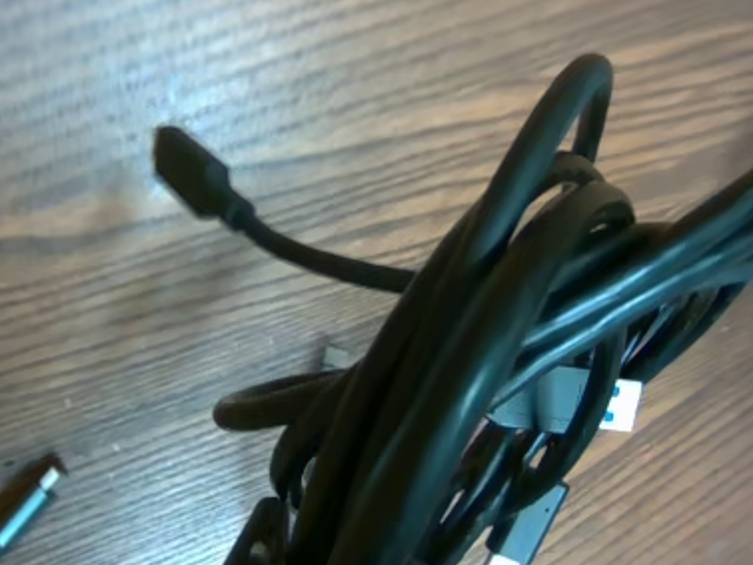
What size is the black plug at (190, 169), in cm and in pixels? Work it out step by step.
Real size: about 3.9 cm
Edges: (157, 136), (240, 219)
Apparent size = sqrt((240 - 157)^2 + (219 - 136)^2) = 117 px
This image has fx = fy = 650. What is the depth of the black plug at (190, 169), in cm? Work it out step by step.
Depth = focal length * real size / apparent size = 650 * 3.9 / 117 = 21.7 cm
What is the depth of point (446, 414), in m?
0.071
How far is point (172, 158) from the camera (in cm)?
21.7
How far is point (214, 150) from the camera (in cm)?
22.2
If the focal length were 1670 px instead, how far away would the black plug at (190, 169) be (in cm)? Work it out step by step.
Depth = focal length * real size / apparent size = 1670 * 3.9 / 117 = 55.7 cm
